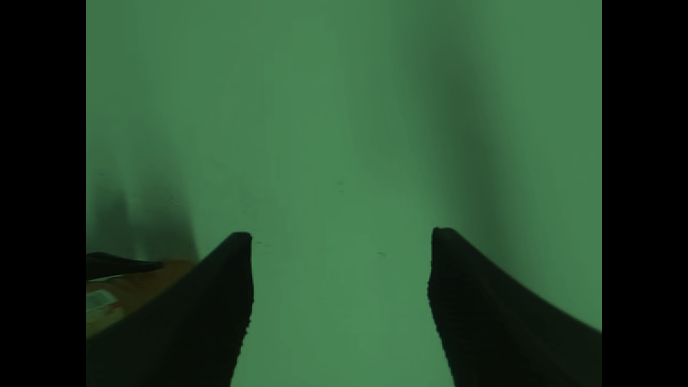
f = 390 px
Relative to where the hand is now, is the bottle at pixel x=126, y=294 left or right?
Left

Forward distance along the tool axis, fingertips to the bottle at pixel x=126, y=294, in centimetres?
Approximately 17.4 centimeters

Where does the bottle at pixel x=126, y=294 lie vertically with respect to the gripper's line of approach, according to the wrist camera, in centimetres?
Down by 15.7 centimeters

